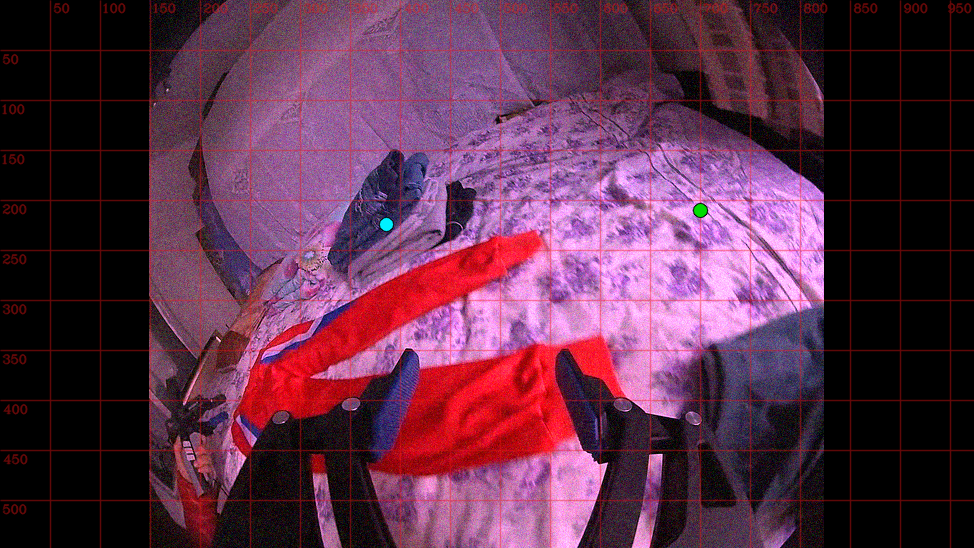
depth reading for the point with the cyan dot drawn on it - 42.2 centimetres
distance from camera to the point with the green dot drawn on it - 22.6 centimetres
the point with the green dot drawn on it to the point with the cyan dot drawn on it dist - 47.7 centimetres
